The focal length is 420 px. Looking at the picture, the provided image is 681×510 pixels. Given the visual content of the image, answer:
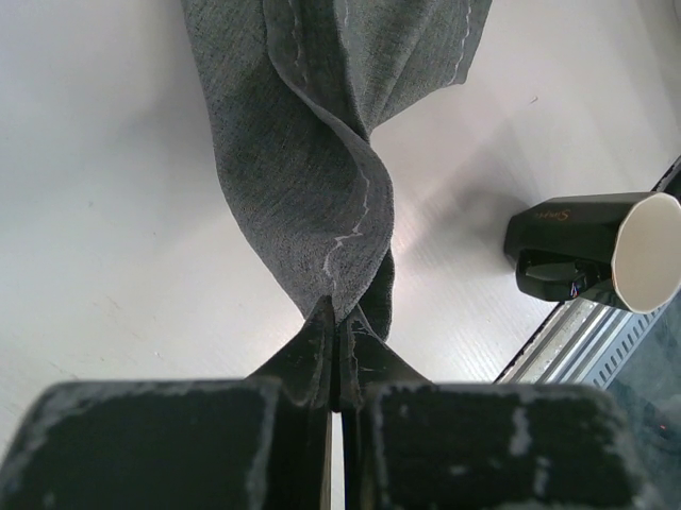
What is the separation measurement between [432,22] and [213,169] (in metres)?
0.193

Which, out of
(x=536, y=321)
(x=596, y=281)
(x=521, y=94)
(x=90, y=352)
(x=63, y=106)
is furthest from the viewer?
(x=536, y=321)

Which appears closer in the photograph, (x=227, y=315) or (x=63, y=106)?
(x=63, y=106)

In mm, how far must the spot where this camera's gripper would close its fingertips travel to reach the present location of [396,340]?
202

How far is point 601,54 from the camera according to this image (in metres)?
0.395

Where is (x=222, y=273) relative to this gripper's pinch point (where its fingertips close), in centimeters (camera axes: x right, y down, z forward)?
(-7.8, -0.7, 12.7)

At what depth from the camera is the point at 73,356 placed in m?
0.247

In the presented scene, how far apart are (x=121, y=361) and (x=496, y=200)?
0.315m

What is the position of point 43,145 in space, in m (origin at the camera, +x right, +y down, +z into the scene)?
(-0.168, -0.062, 0.228)

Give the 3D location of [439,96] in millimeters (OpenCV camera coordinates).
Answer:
(77, -127, 328)

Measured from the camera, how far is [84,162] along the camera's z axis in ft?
0.778

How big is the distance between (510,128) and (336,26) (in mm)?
185

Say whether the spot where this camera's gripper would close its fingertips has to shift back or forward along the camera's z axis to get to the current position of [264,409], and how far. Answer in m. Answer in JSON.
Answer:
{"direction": "back", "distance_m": 0.115}

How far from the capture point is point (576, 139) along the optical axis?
15.54 inches

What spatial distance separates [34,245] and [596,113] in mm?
475

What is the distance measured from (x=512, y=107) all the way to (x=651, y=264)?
16.7cm

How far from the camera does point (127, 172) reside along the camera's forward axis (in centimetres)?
24.7

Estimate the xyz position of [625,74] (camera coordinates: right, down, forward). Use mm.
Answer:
(283, -182, 411)

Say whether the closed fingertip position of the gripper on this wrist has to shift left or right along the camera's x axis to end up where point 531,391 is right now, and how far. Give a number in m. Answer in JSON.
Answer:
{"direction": "right", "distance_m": 0.018}

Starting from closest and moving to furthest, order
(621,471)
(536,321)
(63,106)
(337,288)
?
(621,471) → (337,288) → (63,106) → (536,321)

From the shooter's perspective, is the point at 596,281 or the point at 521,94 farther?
the point at 521,94

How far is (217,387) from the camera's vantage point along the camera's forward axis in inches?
1.35

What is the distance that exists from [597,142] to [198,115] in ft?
1.228

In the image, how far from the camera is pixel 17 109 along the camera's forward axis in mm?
222

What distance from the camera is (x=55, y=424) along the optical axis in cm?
3.2

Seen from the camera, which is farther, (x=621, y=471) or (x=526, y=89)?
(x=526, y=89)

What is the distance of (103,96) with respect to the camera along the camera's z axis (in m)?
0.237
